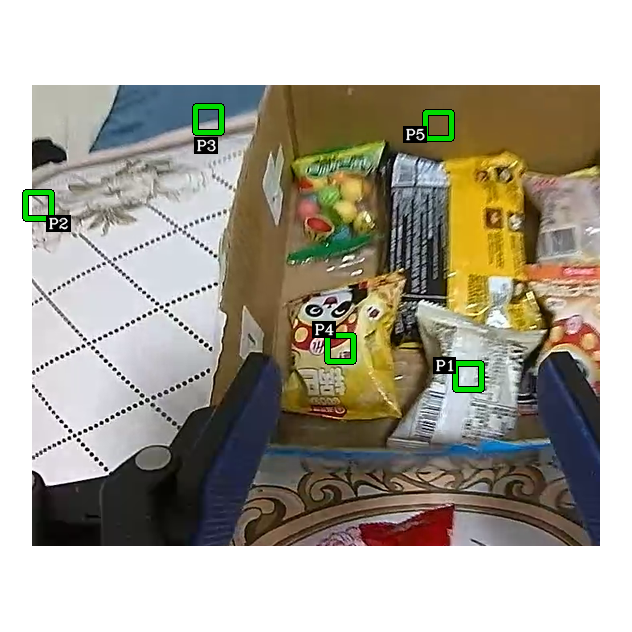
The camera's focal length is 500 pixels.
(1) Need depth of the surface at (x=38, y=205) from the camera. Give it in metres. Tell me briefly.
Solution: It's about 0.399 metres away.
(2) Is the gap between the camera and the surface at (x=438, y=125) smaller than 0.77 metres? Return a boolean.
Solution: true
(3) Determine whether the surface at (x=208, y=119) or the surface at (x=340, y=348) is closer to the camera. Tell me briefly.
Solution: The surface at (x=340, y=348), I think.
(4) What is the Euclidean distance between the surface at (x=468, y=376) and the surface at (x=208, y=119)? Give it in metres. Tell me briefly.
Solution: roughly 0.769 metres
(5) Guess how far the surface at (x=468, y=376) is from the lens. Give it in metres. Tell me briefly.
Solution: It's roughly 0.277 metres from the lens.
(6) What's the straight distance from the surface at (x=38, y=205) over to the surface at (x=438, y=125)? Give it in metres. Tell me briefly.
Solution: Just about 0.360 metres.
